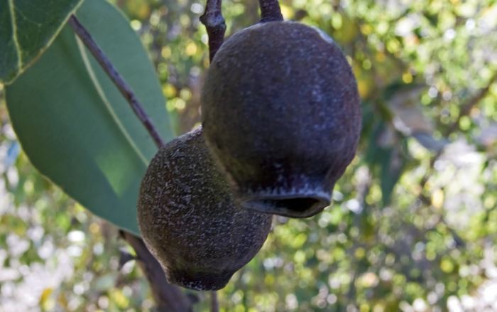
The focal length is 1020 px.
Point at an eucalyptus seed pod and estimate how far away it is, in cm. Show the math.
Position in the image: (281, 117)
Opposite edges: (272, 22), (291, 215)
Apparent size = √((291 - 272)² + (215 - 22)²) = 194 px
Physical size ≈ 3.5 cm
Distance = focal length × physical size / apparent size = 1020 × 3.5 / 194 = 18.4 cm
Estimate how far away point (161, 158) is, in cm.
21.5
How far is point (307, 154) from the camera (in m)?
0.182
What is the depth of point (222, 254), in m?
0.213
